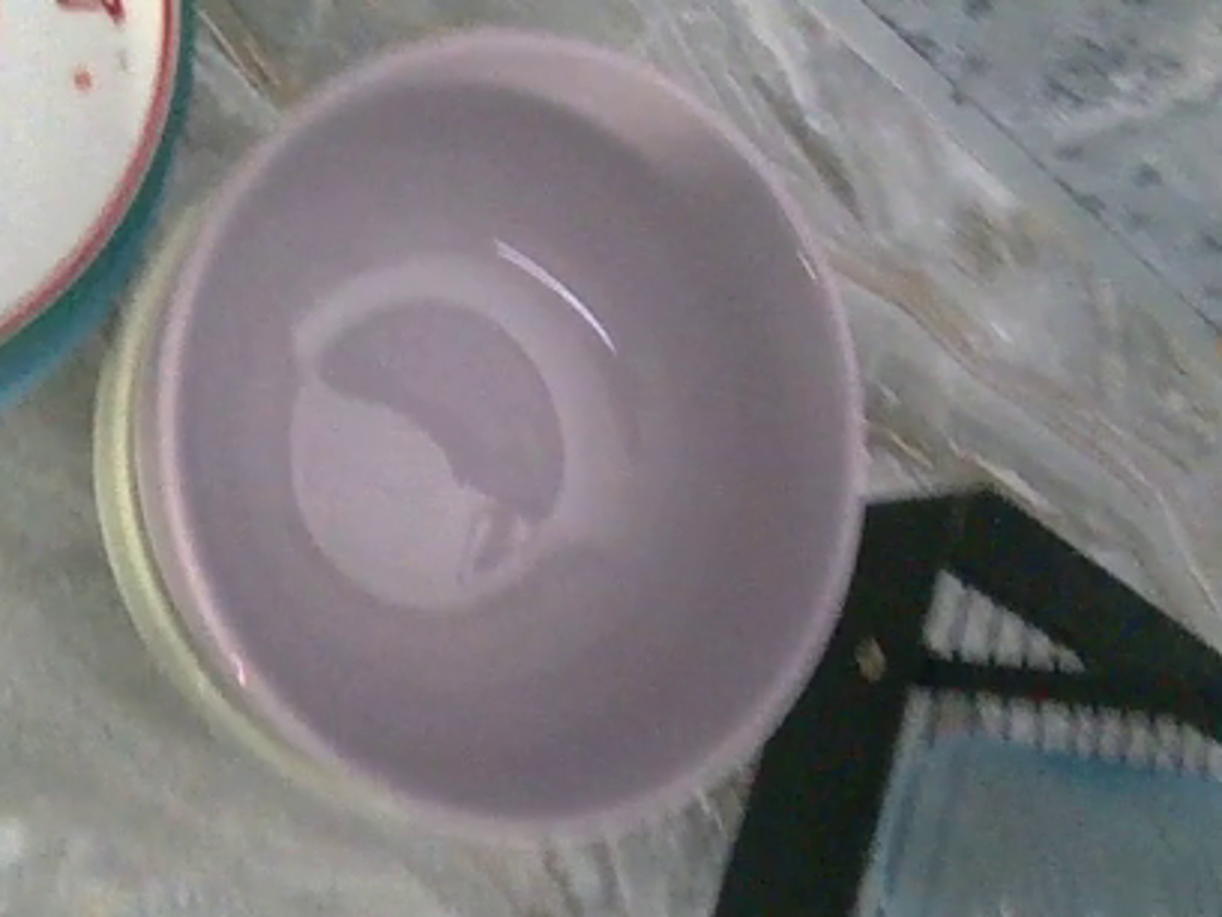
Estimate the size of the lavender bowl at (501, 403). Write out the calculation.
True size: about 14.9 cm
Edge pixels: (366, 789), (656, 76)
Size in pixels = sqrt((656 - 366)^2 + (789 - 76)^2) = 770 px
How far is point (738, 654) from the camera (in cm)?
26.3
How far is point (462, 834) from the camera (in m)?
0.215
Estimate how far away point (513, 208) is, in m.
0.254
